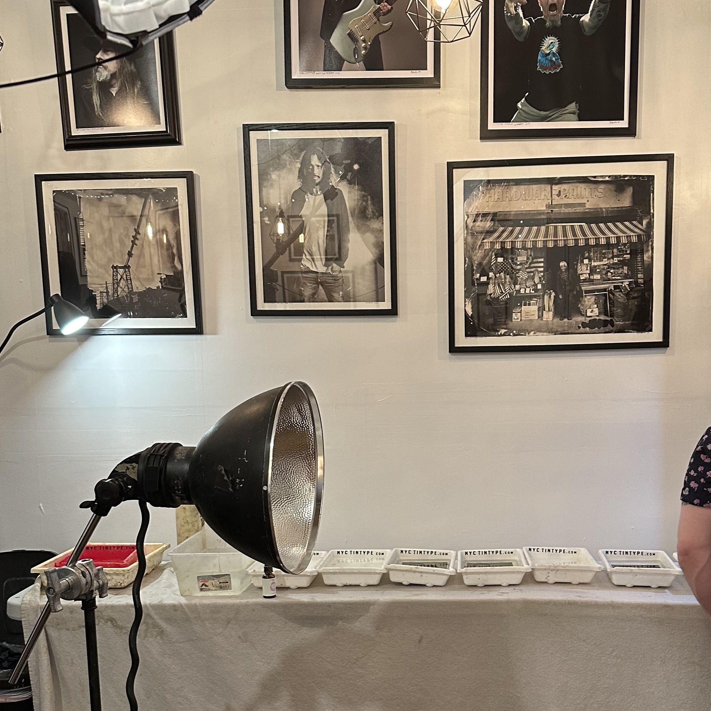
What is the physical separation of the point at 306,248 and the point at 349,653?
1.42m

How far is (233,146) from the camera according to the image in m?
3.11

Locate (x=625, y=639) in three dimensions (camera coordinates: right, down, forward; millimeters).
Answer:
(734, 770, 2197)

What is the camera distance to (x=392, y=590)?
7.75 feet

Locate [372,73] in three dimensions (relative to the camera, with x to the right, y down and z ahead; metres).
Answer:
(0.07, -0.93, 3.02)

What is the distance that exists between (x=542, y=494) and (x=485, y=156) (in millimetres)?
1182

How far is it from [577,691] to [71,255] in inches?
88.9

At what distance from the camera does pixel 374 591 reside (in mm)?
2352

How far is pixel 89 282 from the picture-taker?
3181 millimetres

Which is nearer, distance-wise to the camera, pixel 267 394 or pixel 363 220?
pixel 267 394

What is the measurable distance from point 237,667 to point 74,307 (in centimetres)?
148

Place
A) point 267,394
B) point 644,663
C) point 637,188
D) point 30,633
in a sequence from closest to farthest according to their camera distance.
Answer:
point 267,394 → point 30,633 → point 644,663 → point 637,188

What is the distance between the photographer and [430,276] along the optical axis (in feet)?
9.92

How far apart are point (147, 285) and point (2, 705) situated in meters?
1.46

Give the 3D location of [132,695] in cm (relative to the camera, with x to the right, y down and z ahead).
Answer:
(-46, 70, 175)

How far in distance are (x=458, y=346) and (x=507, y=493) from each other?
0.55m

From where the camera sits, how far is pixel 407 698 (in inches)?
89.3

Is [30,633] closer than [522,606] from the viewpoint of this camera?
Yes

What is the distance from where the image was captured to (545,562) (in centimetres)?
239

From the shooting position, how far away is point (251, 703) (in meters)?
2.31

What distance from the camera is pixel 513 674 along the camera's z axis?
7.34ft

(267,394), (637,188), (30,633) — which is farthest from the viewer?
(637,188)

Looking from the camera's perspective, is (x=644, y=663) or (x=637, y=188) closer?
(x=644, y=663)
